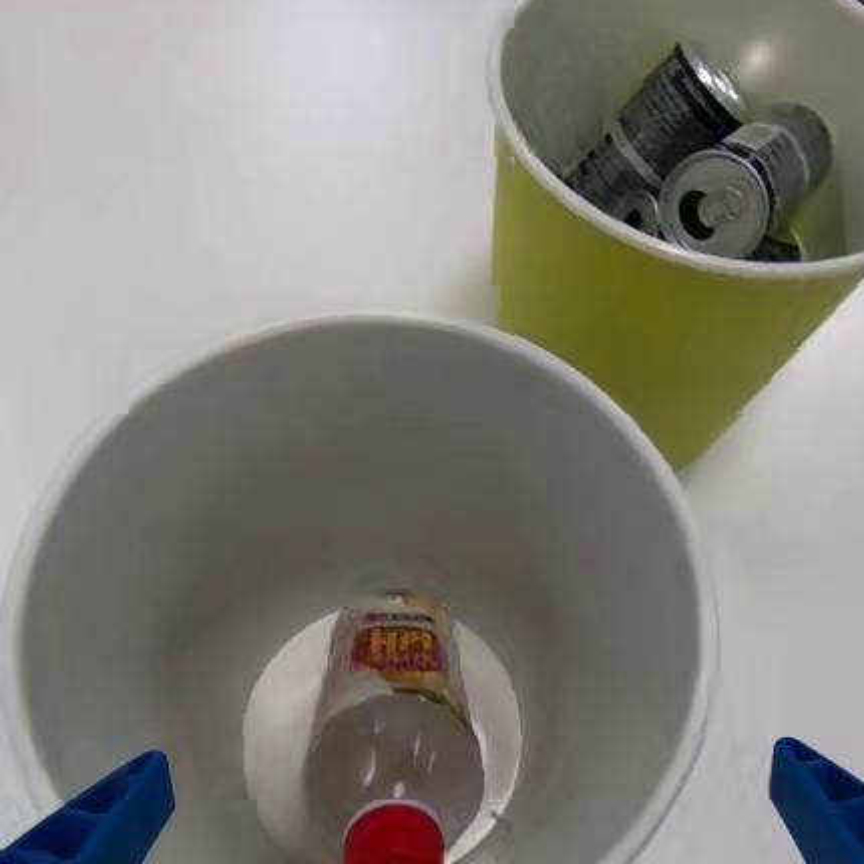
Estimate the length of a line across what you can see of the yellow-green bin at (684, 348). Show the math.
Actual size ≈ 19.5 cm
Edge pixels: (522, 2), (830, 311)
Apparent size = sqrt((830 - 522)^2 + (311 - 2)^2) = 436 px
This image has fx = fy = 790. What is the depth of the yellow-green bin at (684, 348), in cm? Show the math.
Depth = focal length * actual size / apparent size = 790 * 19.5 / 436 = 35.3 cm
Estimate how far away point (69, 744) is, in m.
0.220
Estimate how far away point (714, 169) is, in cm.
35.7
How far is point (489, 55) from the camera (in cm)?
33.3
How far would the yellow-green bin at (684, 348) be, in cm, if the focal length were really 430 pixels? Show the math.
Depth = focal length * actual size / apparent size = 430 * 19.5 / 436 = 19.2 cm
